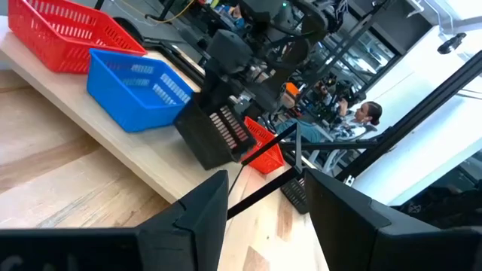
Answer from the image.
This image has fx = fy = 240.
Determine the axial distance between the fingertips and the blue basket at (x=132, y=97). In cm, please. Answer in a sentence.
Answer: Along where the gripper points, the separation between its tips and the blue basket at (x=132, y=97) is 20.1 cm.
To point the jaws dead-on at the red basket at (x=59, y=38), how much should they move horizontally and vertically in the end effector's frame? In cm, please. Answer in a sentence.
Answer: The alignment correction needed for the red basket at (x=59, y=38) in the gripper's frame is 22.9 cm left and 6.9 cm up.
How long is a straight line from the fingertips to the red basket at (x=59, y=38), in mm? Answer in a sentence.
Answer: From the end effector fingertips to the red basket at (x=59, y=38) it is 318 mm.
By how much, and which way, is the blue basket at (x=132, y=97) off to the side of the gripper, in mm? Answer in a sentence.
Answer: With respect to the gripper tips, the lateral displacement of the blue basket at (x=132, y=97) is 147 mm left.
